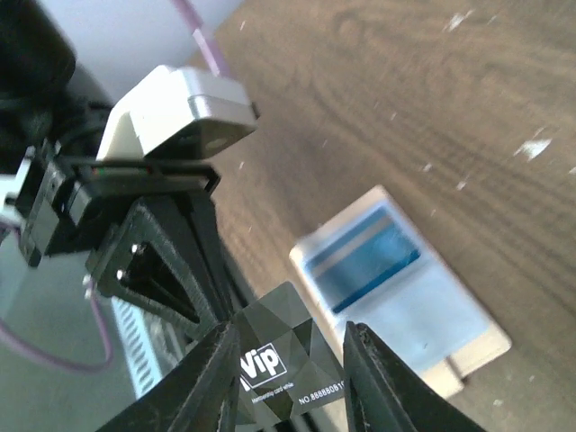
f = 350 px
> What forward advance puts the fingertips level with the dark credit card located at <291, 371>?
Roughly 4 centimetres.
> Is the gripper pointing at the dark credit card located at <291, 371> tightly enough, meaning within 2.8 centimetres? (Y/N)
N.
